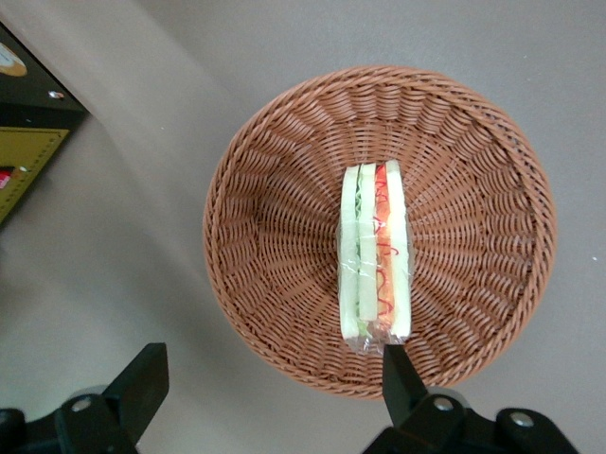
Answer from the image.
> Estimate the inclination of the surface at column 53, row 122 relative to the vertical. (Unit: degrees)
2°.
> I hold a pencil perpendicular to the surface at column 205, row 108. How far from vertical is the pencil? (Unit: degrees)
0°.
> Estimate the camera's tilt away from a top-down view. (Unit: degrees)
15°.
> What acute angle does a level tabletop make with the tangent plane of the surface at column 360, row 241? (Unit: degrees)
45°.
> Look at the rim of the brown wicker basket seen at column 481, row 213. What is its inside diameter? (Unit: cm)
27 cm.
